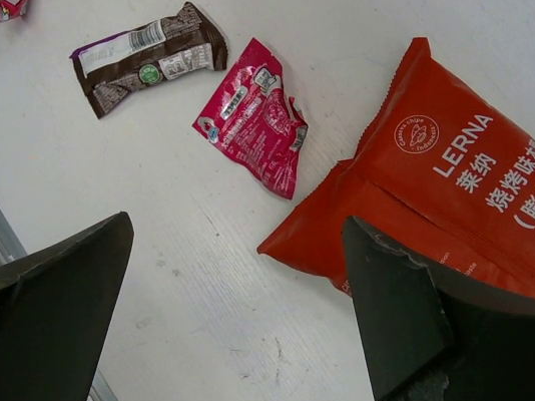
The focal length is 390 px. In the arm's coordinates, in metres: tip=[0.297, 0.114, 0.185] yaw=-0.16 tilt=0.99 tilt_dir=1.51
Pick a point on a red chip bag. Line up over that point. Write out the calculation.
Red chip bag: at (445, 174)
Spot straight below the gripper: (275, 221)
Error right in the picture ≈ 0.106 m
Error up in the picture ≈ 0.028 m
Picture right, in the arm's axes = (cos(yaw), sin(yaw)) = (cos(-0.16), sin(-0.16)) = (0.987, -0.159)
Picture up, in the arm's axes = (-sin(yaw), cos(yaw)) = (0.159, 0.987)
Move = error right * picture right + error up * picture up = 0.106 * (0.987, -0.159) + 0.028 * (0.159, 0.987) = (0.109, 0.011) m
Goal = tip + move = (0.297, 0.114) + (0.109, 0.011) = (0.406, 0.125) m
Distance to move = sqrt(0.109^2 + 0.011^2) = 0.110 m
Lined up before moving (within 0.02 m)? 0.110 >= 0.02, so no
